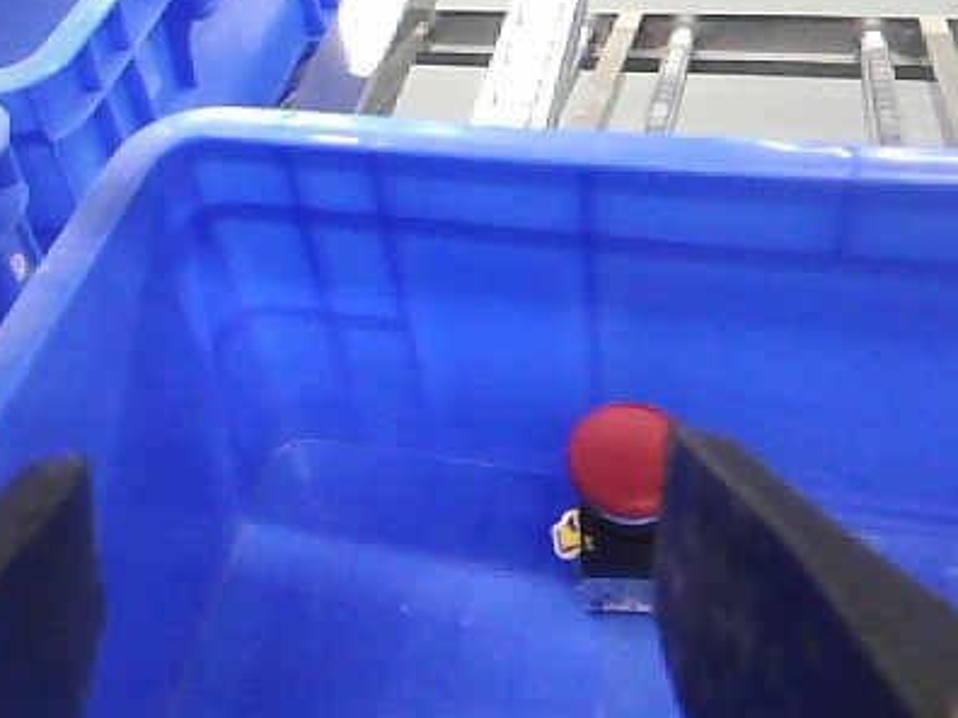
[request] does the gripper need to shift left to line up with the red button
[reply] Nope
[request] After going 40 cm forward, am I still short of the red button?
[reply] Nope
